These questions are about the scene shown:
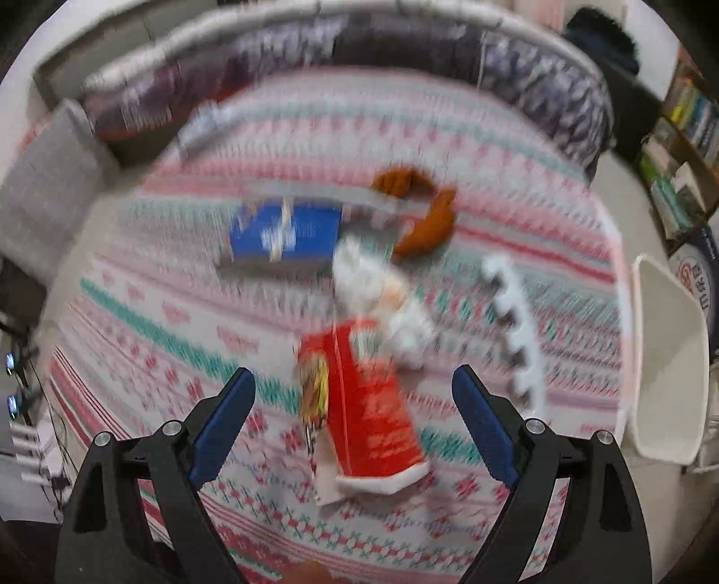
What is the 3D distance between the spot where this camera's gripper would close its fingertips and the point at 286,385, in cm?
6.3

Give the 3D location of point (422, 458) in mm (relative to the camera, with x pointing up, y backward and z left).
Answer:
(-83, -122, -35)

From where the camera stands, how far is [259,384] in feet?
0.56

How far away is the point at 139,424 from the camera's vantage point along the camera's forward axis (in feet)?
0.53

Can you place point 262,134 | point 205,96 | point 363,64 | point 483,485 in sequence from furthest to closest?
point 205,96 → point 363,64 → point 262,134 → point 483,485

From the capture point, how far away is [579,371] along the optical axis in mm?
151

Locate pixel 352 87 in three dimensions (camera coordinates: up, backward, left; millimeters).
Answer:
(309, -322, 2)

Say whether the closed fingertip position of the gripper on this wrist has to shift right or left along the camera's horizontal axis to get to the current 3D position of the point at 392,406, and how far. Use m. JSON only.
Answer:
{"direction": "right", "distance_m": 0.019}

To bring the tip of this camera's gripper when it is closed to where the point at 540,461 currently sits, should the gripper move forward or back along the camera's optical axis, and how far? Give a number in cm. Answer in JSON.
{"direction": "back", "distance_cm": 7.7}

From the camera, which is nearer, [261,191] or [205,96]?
[261,191]

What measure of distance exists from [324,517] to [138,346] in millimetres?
205

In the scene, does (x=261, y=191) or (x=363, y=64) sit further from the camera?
(x=363, y=64)

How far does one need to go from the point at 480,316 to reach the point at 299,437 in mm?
145

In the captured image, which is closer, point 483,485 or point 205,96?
point 483,485

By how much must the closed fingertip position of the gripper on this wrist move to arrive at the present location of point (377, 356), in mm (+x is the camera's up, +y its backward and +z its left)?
(6, -3, -12)

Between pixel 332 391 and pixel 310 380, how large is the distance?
1.3 cm

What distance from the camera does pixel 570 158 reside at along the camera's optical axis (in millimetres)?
318

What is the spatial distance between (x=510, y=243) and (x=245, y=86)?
1.979 feet

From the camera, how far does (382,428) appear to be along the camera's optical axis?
0.12 meters

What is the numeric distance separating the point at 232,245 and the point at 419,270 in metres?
0.14

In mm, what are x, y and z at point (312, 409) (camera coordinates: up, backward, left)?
(-53, -122, 19)

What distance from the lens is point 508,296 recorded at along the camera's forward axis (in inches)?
6.74

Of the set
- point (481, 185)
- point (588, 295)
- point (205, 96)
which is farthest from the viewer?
point (205, 96)

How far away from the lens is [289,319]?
0.624 feet

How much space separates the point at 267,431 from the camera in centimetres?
15.8

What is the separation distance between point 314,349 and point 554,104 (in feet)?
1.73

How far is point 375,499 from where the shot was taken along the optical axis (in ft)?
0.44
